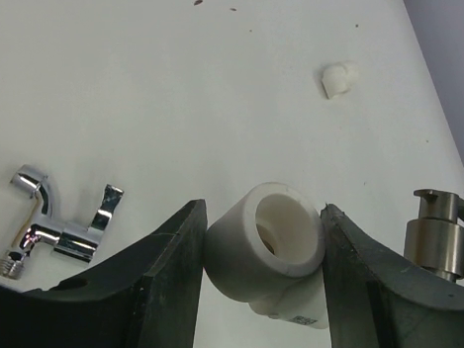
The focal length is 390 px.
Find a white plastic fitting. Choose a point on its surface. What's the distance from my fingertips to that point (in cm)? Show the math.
Where the fingertips would meet: at (261, 214), depth ≈ 14.9 cm
White plastic fitting: at (340, 75), depth ≈ 54.2 cm
Ahead = object depth − fingertip depth = 54.2 − 14.9 = 39.3 cm
Right of the fingertips ≈ 11.3 cm
Down from the fingertips ≈ -14.4 cm
Distance = √(ahead² + right² + down²) = √(39.3² + 11.3² + (-14.4)²) = 43.4 cm
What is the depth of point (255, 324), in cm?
38.0
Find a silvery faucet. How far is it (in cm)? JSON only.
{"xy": [74, 240], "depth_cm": 29.1}
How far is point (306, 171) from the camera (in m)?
0.49
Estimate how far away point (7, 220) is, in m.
0.29
